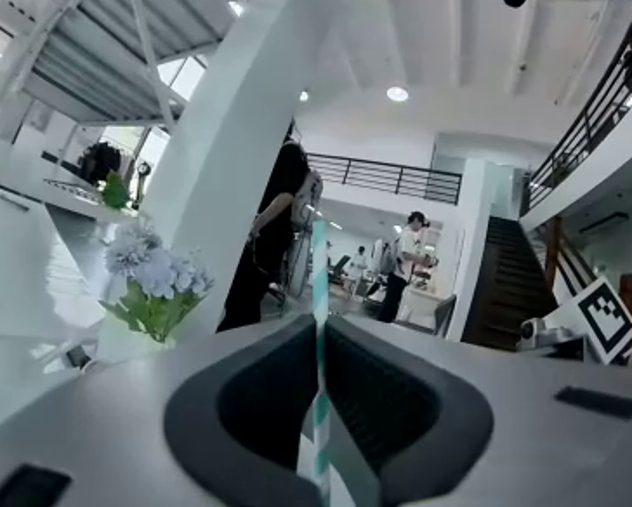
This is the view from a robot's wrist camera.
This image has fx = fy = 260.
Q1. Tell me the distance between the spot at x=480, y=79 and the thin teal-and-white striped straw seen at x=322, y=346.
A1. Around 7.06 m, point to point.

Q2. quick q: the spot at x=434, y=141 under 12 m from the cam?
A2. Yes

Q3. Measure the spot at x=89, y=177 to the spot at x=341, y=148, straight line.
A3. Estimated: 5.76 m.

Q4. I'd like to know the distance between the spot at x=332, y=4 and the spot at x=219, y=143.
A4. Looks like 0.76 m.

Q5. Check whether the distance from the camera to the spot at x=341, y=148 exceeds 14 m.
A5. No

